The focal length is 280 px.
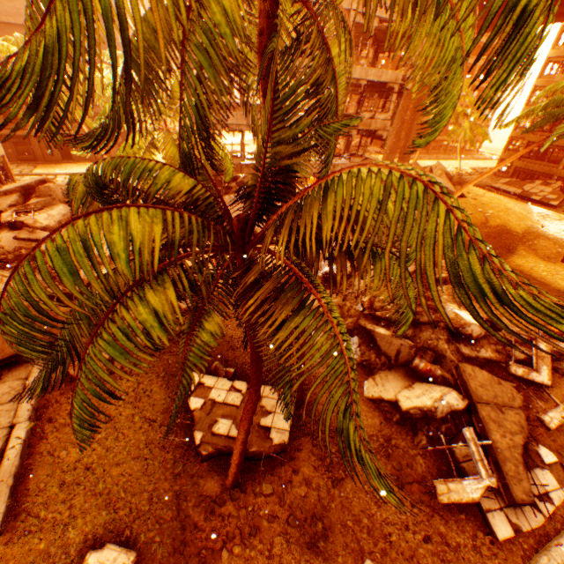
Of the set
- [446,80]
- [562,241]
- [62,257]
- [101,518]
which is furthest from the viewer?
[562,241]

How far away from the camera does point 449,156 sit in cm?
5622

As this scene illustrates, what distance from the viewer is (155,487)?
7.10 metres

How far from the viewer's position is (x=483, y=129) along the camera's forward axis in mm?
33125

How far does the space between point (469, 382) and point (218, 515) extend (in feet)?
27.5

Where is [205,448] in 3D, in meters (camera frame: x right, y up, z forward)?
(-2.02, -4.43, 7.48)

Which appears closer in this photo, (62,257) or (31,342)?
(62,257)

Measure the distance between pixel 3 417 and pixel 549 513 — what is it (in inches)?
592

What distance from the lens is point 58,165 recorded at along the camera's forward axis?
1278 inches

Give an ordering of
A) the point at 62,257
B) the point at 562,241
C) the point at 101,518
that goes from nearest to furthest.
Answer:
the point at 62,257
the point at 101,518
the point at 562,241

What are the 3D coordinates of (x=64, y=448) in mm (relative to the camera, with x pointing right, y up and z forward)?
(-5678, -4342, 7371)

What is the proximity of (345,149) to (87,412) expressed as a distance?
1165 inches

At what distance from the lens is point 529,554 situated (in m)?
6.83

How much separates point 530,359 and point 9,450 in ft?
55.4

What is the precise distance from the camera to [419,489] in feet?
25.5

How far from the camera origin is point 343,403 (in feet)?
6.97

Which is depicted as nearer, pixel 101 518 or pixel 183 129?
pixel 183 129

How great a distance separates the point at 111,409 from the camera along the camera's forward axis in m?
8.38

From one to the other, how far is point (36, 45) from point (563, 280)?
99.7 ft

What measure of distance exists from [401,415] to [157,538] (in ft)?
23.9

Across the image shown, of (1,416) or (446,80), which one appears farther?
(1,416)

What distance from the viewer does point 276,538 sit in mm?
6570

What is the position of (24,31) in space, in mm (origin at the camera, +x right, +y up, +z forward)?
(-24508, 23838, 26812)
